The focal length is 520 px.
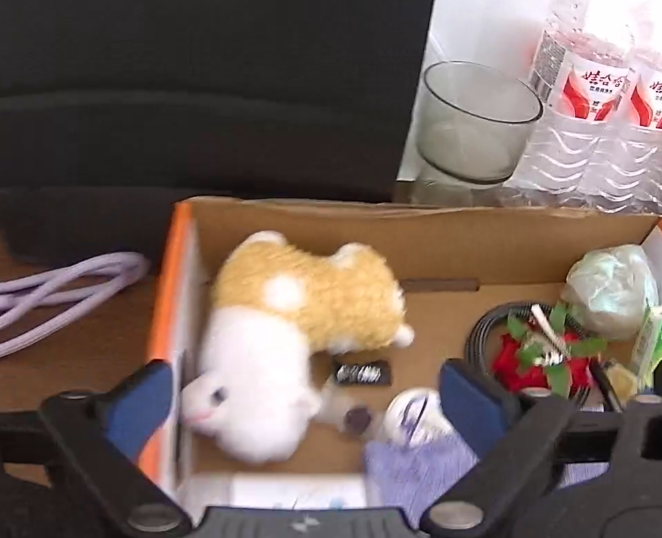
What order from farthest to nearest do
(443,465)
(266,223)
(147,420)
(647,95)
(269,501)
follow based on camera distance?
(647,95) > (266,223) > (443,465) > (269,501) > (147,420)

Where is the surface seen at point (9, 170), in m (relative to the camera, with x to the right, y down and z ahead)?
(-0.194, -0.058, 0.265)

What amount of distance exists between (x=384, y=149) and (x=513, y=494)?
22.3 cm

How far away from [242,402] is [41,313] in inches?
6.14

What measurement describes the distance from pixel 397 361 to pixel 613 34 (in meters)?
0.258

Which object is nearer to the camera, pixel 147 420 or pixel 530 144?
pixel 147 420

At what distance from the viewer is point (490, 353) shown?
0.298 metres

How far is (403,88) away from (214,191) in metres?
0.121

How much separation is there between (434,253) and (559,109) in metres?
0.137

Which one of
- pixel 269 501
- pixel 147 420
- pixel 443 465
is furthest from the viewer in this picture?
pixel 443 465

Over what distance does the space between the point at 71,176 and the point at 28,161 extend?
0.095 ft

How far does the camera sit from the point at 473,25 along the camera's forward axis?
12.82 inches

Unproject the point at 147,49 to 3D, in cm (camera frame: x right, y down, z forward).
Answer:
(-8.9, -10.6, 22.2)

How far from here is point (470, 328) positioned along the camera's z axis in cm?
31.9

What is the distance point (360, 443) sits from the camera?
257 millimetres

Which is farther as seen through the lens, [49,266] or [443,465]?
[49,266]

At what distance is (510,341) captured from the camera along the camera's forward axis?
0.287 meters

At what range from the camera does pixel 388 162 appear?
274 millimetres

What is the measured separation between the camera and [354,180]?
284mm

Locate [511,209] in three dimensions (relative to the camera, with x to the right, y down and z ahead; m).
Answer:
(0.108, -0.035, 0.295)

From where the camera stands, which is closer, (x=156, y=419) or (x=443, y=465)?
(x=156, y=419)

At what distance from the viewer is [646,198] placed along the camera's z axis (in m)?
0.389

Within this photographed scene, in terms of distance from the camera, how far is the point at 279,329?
246mm
